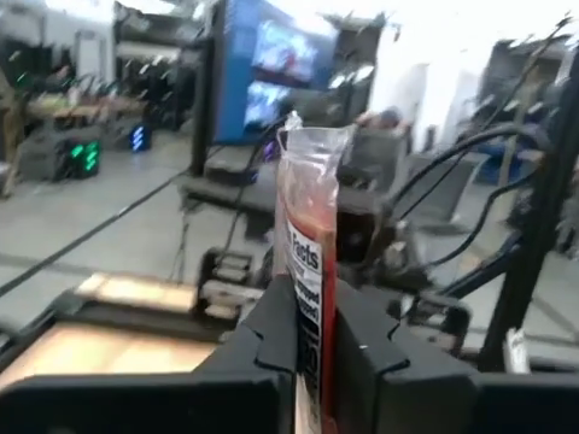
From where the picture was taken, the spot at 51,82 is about 427.4 cm away.
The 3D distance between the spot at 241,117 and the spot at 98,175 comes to 444.2 cm.
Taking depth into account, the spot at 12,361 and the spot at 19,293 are 207.7 cm apart.
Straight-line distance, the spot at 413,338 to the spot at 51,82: 524.6 cm.
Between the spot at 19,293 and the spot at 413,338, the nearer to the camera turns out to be the spot at 413,338.
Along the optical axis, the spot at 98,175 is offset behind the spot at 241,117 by 378.6 cm.
